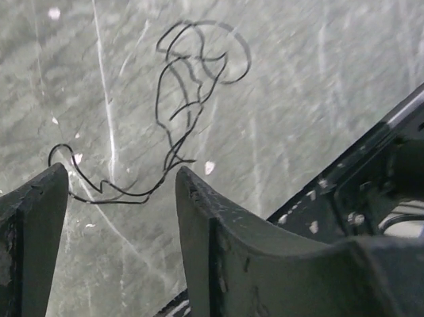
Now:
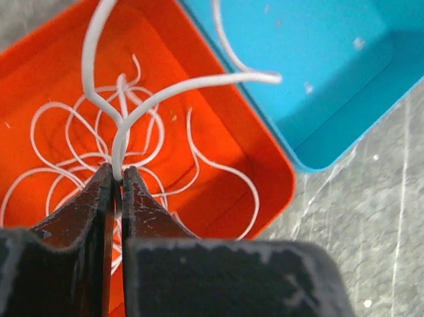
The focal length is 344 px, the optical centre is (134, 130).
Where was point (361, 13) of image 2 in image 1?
out of view
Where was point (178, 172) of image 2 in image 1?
out of view
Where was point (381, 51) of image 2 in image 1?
out of view
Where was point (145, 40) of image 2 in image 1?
out of view
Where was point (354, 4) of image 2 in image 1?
out of view
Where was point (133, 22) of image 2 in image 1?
out of view
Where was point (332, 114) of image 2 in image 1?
out of view
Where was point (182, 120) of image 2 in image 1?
out of view
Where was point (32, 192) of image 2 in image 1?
out of view
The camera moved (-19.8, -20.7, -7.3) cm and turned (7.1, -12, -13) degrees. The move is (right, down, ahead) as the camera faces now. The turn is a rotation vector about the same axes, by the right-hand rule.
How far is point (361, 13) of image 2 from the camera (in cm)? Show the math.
Same point in image 1: out of view, so can't triangulate
Depth by eye ≈ 30.5 cm
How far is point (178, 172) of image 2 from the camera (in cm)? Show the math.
Same point in image 1: out of view, so can't triangulate
Depth by eye ≈ 26.6 cm
